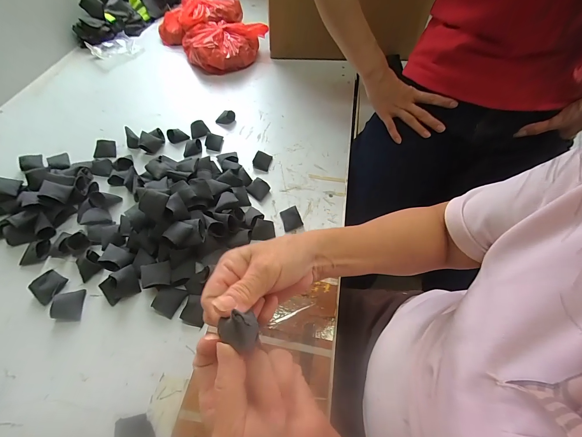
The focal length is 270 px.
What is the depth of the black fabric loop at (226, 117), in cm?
66.8
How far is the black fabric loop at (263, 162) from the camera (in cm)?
58.8
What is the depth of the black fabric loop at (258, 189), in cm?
54.1
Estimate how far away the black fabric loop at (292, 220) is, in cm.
50.6
